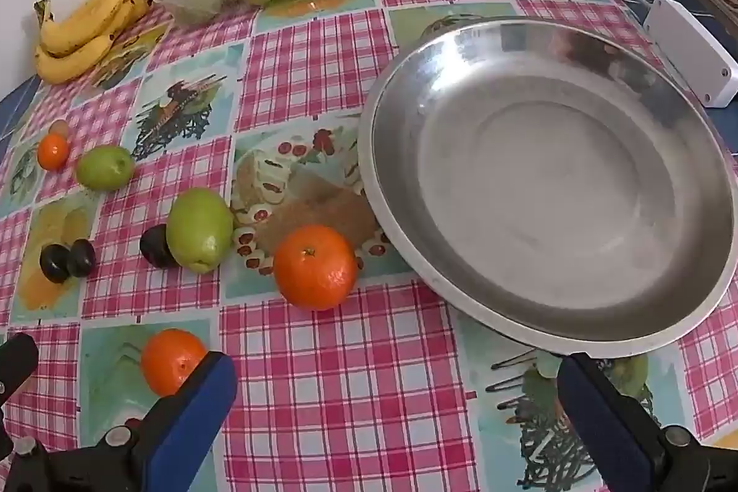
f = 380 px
The real width of the orange at pixel (315, 269) is roughly thirty-eight millimetres.
The camera is separated from the green fruit at pixel (199, 222) by one hundred seventy-seven millimetres.
The depth of the orange at pixel (315, 269) is one hundred sixty-one millimetres.
The orange at pixel (315, 269) lies at a distance from the steel plate at pixel (549, 183) of about one hundred forty millimetres.
